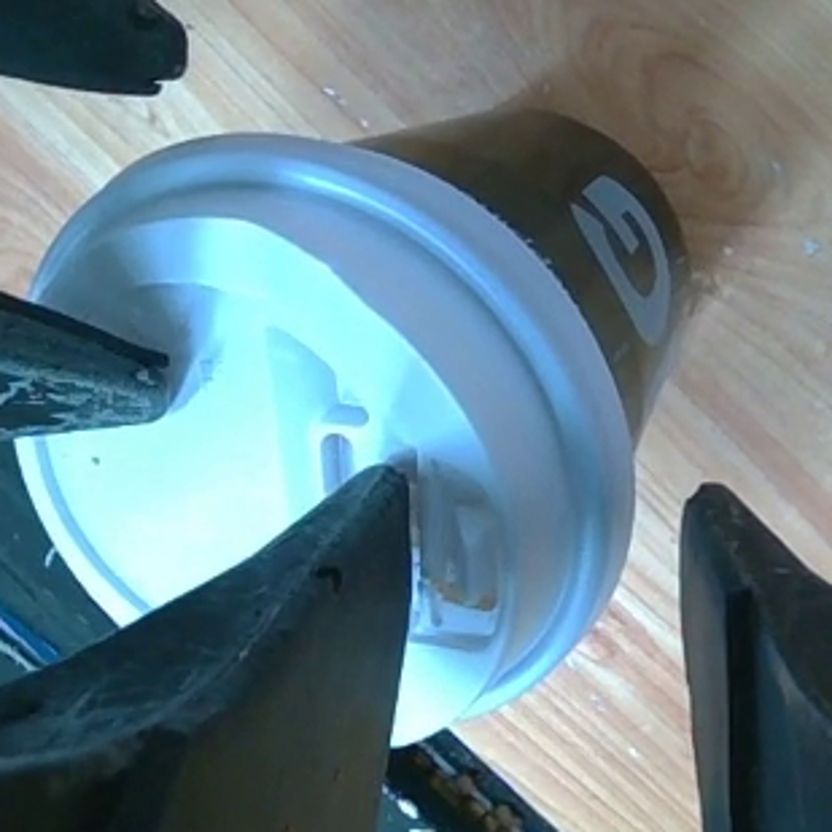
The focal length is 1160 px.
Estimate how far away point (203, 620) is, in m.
0.094
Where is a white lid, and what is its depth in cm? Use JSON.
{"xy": [359, 327], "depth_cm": 13.7}
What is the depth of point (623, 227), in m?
0.196
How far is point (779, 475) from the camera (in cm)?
24.3
